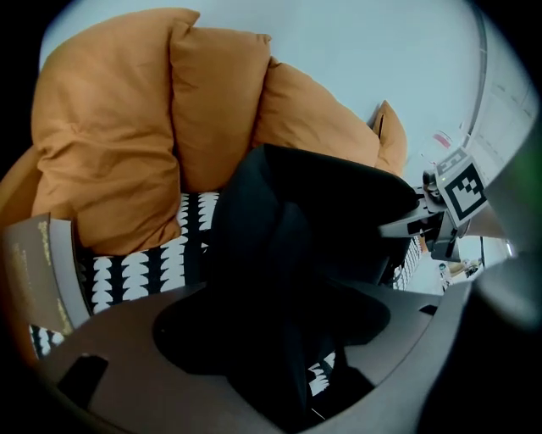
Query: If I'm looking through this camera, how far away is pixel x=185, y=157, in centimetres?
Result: ~19.8 centimetres
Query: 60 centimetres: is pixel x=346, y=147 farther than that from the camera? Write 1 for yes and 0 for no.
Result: 0
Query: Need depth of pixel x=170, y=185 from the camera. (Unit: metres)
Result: ~0.183 metres
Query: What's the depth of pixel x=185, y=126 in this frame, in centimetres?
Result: ~16.4 centimetres
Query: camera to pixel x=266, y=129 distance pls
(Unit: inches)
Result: ~8.8 inches
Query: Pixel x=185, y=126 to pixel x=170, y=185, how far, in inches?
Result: ~4.1 inches
